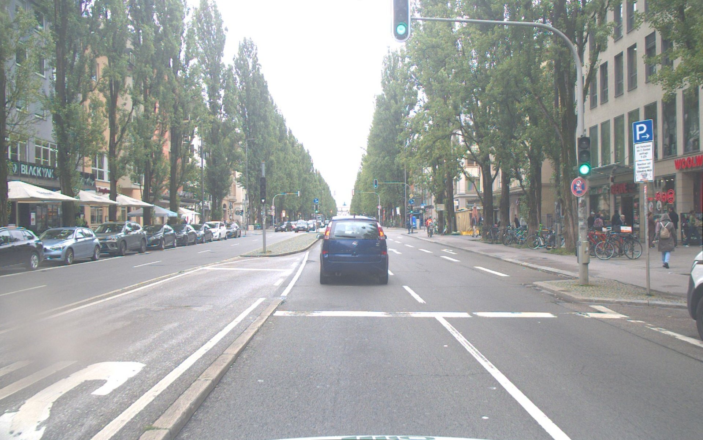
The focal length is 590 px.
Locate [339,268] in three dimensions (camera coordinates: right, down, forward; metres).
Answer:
(-0.41, 1.13, 13.59)

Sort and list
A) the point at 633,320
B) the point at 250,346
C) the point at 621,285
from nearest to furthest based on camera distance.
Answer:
the point at 250,346 < the point at 633,320 < the point at 621,285

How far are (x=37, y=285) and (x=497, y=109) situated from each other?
26.0 meters

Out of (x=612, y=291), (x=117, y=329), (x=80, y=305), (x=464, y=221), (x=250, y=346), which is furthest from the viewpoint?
(x=464, y=221)

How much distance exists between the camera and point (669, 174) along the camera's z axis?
30647 millimetres

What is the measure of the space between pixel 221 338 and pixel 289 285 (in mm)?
6608

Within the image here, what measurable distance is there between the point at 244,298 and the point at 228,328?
336 cm

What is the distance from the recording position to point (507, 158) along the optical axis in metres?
33.3

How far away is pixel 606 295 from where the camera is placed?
1159 centimetres

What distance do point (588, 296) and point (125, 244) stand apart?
23.5m

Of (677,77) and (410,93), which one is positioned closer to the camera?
(677,77)

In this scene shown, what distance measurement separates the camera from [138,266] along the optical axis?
2143 centimetres

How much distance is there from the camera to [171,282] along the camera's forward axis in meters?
14.3

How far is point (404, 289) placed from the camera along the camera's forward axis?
13.3 meters

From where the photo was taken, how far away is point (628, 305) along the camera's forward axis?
10793 mm

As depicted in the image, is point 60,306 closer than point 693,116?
Yes

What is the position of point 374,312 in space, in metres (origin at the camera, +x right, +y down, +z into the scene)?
(0.28, 1.51, 9.80)

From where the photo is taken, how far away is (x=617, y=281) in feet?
46.9

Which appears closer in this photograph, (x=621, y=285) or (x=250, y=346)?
(x=250, y=346)

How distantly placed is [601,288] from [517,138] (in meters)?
20.7

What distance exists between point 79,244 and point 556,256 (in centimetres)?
1908

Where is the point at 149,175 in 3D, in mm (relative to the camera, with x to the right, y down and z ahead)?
(-17154, -3269, 48894)

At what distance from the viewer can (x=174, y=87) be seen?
4893cm
